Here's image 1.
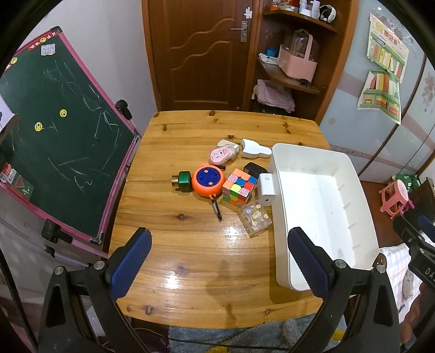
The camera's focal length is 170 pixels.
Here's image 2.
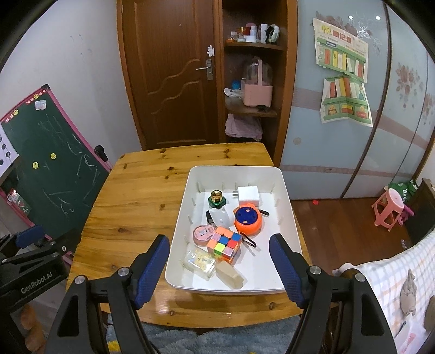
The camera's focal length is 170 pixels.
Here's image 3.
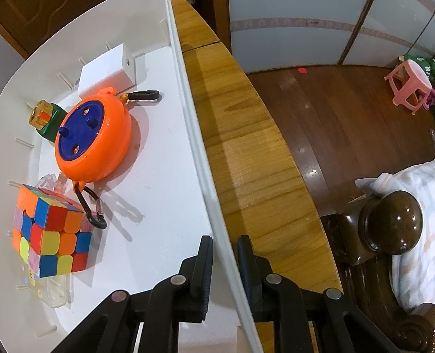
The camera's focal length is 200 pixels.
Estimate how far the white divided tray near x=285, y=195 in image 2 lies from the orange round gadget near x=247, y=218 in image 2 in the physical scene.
Straight line: 104 mm.
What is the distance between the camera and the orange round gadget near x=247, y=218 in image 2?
Estimated at 386 mm.
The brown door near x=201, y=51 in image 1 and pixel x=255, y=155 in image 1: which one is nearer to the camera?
The closer one is pixel x=255, y=155 in image 1.
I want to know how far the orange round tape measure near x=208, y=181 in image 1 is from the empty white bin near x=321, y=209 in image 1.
Estimated: 291 mm.
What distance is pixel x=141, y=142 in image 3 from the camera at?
It's 152 mm away.
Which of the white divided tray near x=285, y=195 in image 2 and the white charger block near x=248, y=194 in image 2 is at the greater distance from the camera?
Farther: the white charger block
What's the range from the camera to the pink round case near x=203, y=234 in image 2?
About 380 mm.
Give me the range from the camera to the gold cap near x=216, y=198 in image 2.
The gold cap near x=216, y=198 in image 2 sits about 423 mm away.
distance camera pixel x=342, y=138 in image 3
Somewhere near 816 mm.
